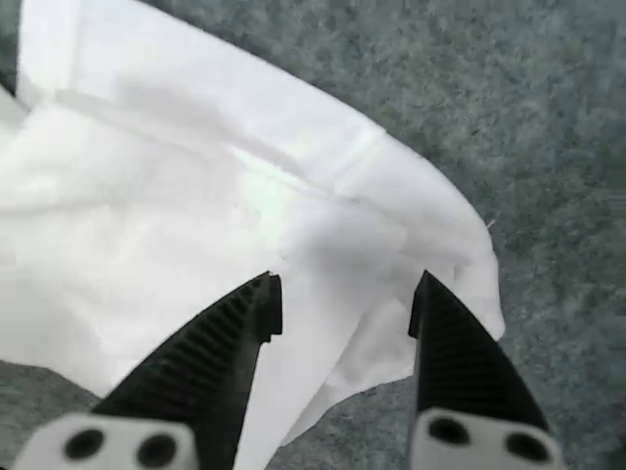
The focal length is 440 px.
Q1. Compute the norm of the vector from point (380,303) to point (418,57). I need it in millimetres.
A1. 87

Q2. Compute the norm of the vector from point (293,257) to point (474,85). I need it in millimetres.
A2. 81

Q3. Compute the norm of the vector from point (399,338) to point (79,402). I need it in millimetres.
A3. 154

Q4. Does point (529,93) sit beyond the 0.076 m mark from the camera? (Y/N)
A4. Y

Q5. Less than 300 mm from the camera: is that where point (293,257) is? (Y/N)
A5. Y

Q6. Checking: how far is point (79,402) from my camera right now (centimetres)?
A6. 21

